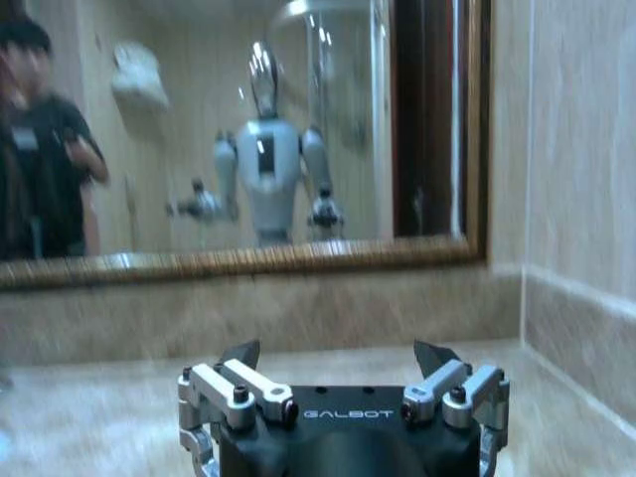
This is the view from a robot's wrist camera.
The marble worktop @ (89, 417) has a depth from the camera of 21 in.
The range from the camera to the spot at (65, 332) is 27 in.
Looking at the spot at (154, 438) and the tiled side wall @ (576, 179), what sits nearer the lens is the spot at (154, 438).
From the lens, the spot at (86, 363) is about 27 in away.
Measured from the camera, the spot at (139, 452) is 18 in away.
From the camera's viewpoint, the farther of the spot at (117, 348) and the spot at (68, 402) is the spot at (117, 348).
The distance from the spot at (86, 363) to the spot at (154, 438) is 13 in.
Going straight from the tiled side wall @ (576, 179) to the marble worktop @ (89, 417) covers 35 in.
